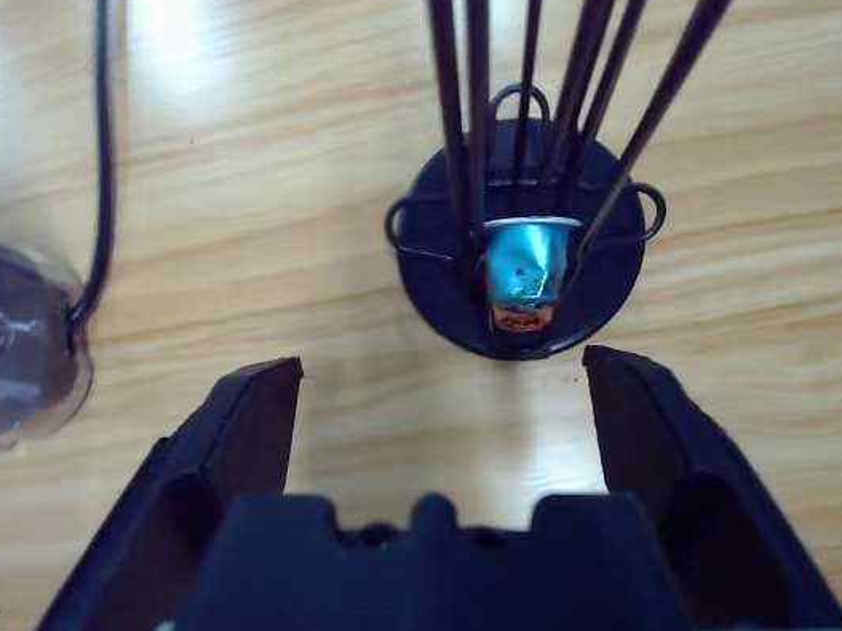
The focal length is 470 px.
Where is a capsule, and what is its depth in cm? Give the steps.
Location: (524, 273)
Endpoints: (486, 275), (564, 275)
Span in the image = 564 - 486 = 78 px
Actual span ≈ 2.5 cm
Distance from the camera = focal length × actual span / span in the image = 470 × 2.5 / 78 = 15.1 cm
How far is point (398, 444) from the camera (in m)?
0.219
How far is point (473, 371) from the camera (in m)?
0.218
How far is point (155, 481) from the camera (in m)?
0.073
